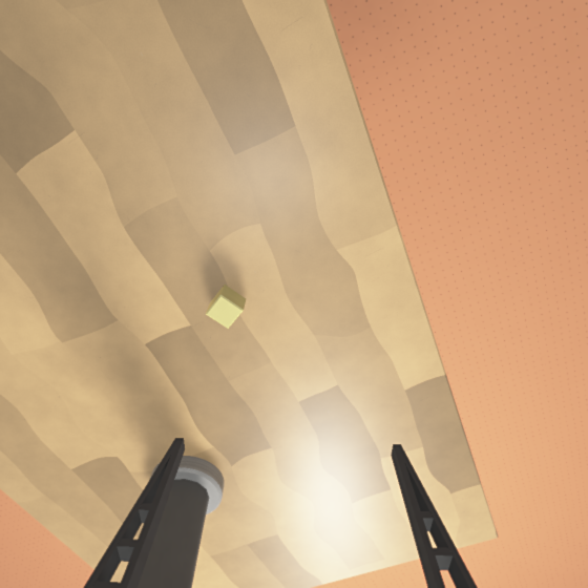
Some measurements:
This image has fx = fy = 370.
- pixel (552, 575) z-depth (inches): 73.0
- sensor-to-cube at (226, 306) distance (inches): 13.0
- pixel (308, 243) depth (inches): 13.1
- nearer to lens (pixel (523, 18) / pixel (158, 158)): pixel (158, 158)
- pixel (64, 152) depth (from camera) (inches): 11.7
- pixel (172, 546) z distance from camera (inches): 14.2
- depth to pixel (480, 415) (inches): 54.7
